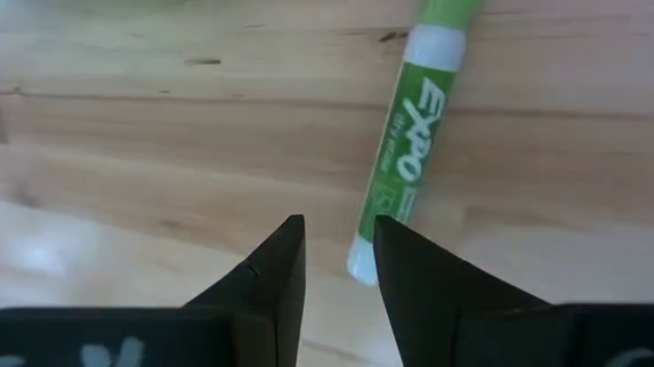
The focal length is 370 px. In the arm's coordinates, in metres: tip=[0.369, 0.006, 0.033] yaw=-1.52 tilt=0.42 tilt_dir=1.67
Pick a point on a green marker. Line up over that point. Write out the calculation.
Green marker: at (408, 152)
Where the gripper would land: (368, 182)
Offset right in the image ≈ 0.014 m
Offset up in the image ≈ 0.019 m
Image right, in the arm's axes = (cos(yaw), sin(yaw)) = (cos(-1.52), sin(-1.52)) = (0.051, -0.999)
Image up, in the arm's axes = (-sin(yaw), cos(yaw)) = (0.999, 0.051)
Move = offset right * image right + offset up * image up = 0.014 * (0.051, -0.999) + 0.019 * (0.999, 0.051) = (0.020, -0.013) m
Target = tip + move = (0.369, 0.006) + (0.020, -0.013) = (0.389, -0.007) m
Length of the move = sqrt(0.020^2 + (-0.013)^2) = 0.024 m
Lined up already (within 0.02 m)? 0.024 >= 0.02, so no
